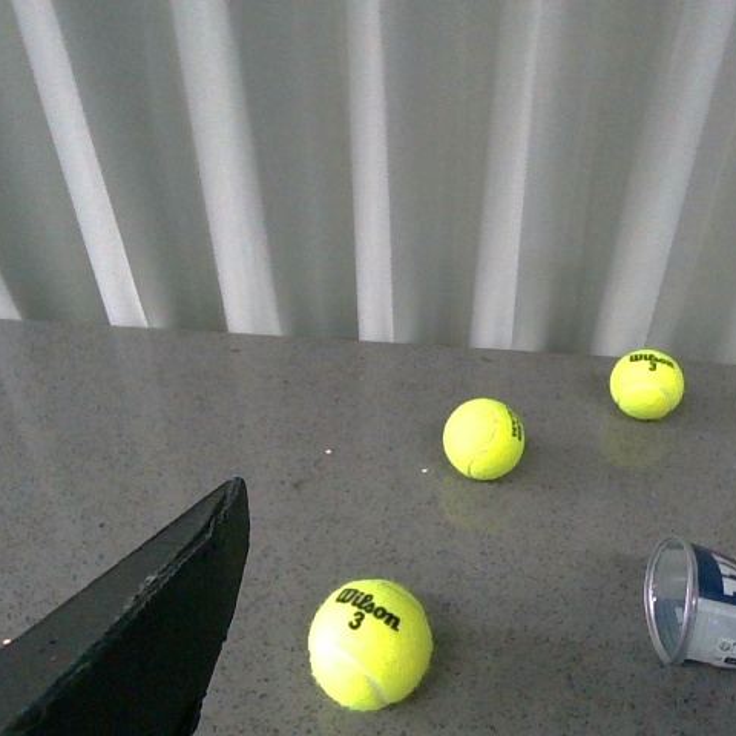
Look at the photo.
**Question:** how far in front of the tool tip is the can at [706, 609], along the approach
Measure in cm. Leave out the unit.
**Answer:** 14.5

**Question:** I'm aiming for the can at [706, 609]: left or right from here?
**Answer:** right

